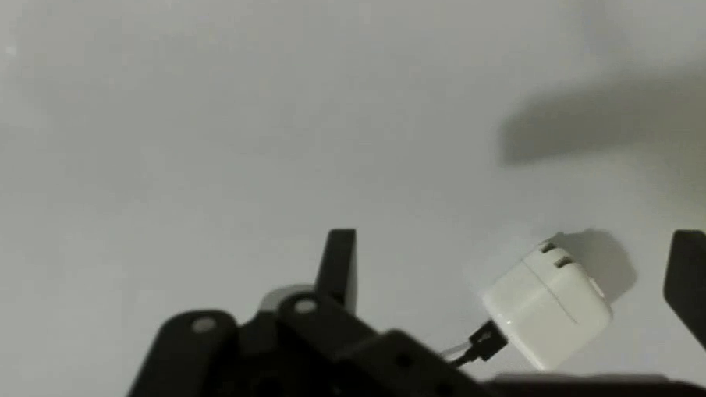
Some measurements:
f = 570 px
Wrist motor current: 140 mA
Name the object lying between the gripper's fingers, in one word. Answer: Charger
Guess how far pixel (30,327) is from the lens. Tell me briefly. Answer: Close to 9.3 inches.
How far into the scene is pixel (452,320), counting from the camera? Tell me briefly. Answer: Its depth is about 11.4 inches.
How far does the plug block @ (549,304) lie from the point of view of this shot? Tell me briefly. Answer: Roughly 10.5 inches from the viewpoint.
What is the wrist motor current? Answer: 140 mA
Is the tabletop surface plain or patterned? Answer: Plain, with some shadows
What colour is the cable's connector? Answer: Black
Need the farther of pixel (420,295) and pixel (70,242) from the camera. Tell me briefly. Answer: I think pixel (420,295).
